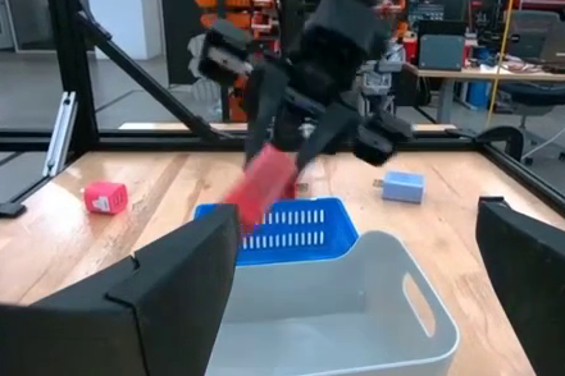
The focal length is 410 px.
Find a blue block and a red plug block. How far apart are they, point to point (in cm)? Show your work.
Blue block: at (401, 183), depth ≈ 56.2 cm
Red plug block: at (105, 193), depth ≈ 50.1 cm
Offset in the image plane ≈ 37.3 cm
Depth offset = 56.2 - 50.1 = 6.1 cm
Total distance = sqrt(offset in the image plane^2 + depth offset^2) = sqrt(37.3^2 + 6.1^2) = 37.8 cm
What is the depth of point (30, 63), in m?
4.561
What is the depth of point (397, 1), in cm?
220.4
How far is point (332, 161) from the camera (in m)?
0.705
